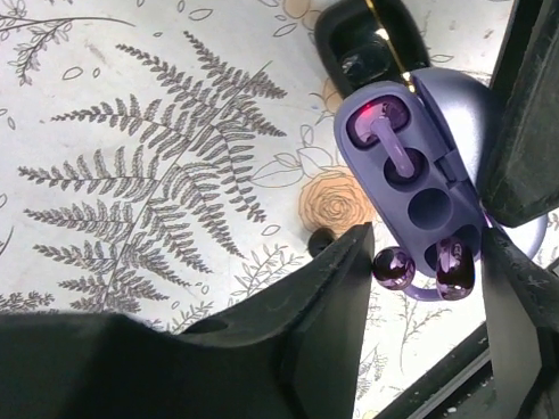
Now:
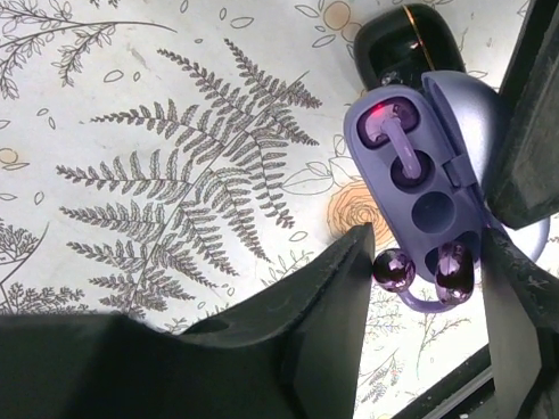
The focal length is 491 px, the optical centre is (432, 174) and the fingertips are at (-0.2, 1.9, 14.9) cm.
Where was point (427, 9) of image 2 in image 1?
out of view
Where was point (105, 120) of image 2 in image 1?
[66, 118]
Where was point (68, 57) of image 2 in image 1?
[25, 55]
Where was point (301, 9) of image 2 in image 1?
out of view
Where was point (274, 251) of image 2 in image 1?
[247, 246]
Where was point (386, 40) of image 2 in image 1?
[346, 25]
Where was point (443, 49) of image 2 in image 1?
[405, 34]
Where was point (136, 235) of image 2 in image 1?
[104, 235]
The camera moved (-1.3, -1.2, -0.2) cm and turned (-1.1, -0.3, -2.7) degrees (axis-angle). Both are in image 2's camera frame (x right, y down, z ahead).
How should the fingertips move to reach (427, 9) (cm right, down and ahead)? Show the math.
Match in image 1: out of view, so can't triangulate
Estimated depth ~ 20.9 cm
Right of the camera = (x - centre x) * depth / focal length = (427 - 432) * 20.9 / 491 = -0.2 cm
Down from the camera = (y - centre y) * depth / focal length = (9 - 174) * 20.9 / 491 = -7.0 cm
Offset = (right, down, depth) - fingertips = (-0.2, -7.0, 20.9) - (-0.2, 1.9, 14.9) = (0.0, -8.9, 6.0) cm
Between the fingers? no
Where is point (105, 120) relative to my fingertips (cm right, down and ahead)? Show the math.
Match in image 1: (66, 118)
Lens distortion: small
Corrected for the turn = (66, 118) rotated by (1.1, 0.3, 2.7) degrees = (72, 92)
Parallax in x = 72 - 105 = -33 px
Pixels from centre = 72 - 432 = -360 px
Depth = (focal length * move right - pixels from centre * move ahead) / parallax = (491 * (-1.3) - (-360) * (-0.2)) / (-33) = (-638.3 - 72) / (-33) = -710.3 / (-33) = 21.5 cm
Right of the camera ~ -14.5 cm
Down from the camera ~ -2.4 cm
Offset = (right, down, depth) - fingertips = (-14.5, -2.4, 21.5) - (-0.2, 1.9, 14.9) = (-14.3, -4.3, 6.6) cm
Between the fingers? no
